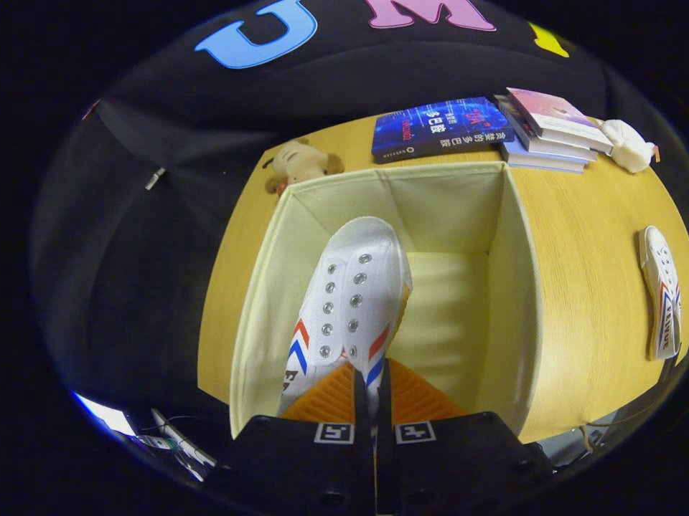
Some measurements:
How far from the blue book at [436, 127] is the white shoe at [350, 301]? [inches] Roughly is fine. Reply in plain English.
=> 15 inches
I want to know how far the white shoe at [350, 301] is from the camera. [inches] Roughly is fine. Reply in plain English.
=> Looks like 6 inches.
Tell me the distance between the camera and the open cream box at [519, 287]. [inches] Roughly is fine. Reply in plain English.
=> Its depth is about 5 inches.
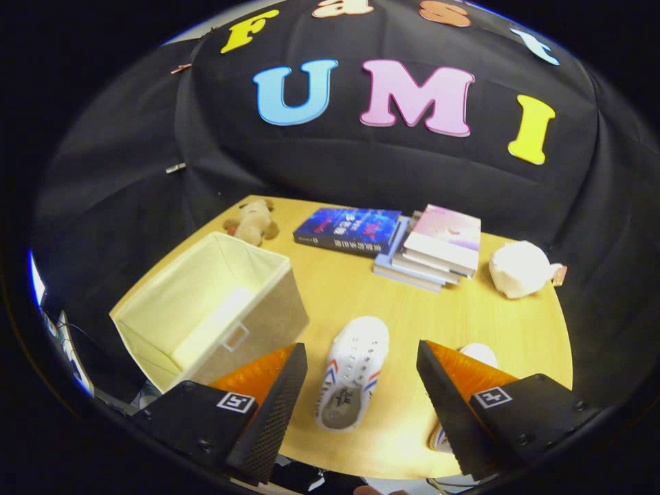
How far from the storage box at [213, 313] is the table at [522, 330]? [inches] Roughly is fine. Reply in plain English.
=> 25 inches
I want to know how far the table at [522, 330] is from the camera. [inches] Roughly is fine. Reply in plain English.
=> Looks like 12 inches.
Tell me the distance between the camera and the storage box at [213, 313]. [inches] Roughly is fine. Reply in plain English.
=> Its depth is about 16 inches.
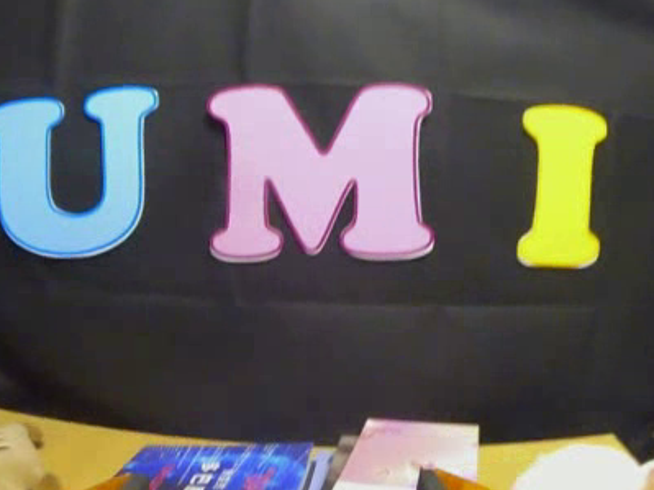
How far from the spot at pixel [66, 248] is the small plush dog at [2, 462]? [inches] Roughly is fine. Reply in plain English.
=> 18 inches
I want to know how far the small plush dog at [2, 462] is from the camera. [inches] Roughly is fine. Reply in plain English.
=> Looks like 23 inches.
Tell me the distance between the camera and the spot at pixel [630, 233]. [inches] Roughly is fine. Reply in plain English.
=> Its depth is about 34 inches.
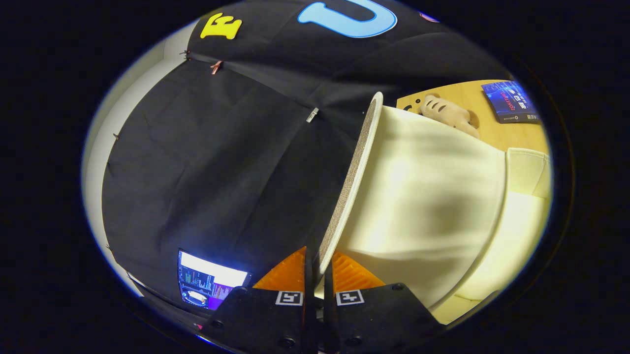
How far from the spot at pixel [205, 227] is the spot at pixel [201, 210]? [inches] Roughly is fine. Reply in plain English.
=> 3 inches
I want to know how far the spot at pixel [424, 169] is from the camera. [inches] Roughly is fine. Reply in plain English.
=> Looks like 6 inches.
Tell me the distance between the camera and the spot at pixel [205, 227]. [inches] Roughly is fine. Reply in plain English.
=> Its depth is about 22 inches.
